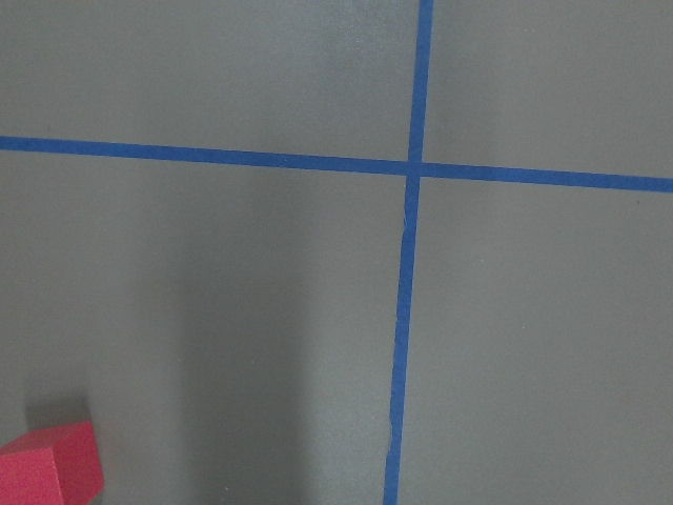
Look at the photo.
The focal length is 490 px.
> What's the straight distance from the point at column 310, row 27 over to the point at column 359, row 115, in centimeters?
7.2
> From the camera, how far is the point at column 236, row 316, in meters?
0.355
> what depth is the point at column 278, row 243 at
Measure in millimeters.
354
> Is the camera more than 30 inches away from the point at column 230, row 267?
nope
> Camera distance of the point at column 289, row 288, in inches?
13.9
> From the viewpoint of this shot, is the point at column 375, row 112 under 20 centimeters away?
nope
